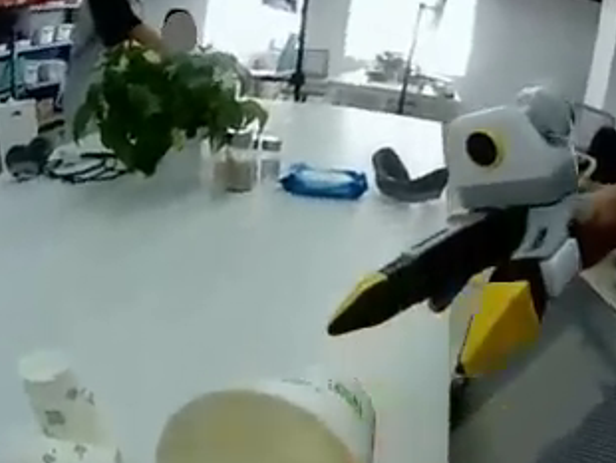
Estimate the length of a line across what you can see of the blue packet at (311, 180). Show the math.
Actual size ≈ 17.8 cm
Edges: (281, 177), (365, 188)
Size in the image = √((365 - 281)² + (188 - 177)²) = 85 px
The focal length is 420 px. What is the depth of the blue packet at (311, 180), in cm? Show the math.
Distance from the camera = focal length × actual size / size in the image = 420 × 17.8 / 85 = 88.0 cm
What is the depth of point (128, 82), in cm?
61.0
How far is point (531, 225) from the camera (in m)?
0.227
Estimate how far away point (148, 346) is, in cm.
41.8
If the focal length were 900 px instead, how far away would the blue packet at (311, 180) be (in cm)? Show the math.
Distance from the camera = focal length × actual size / size in the image = 900 × 17.8 / 85 = 188.5 cm
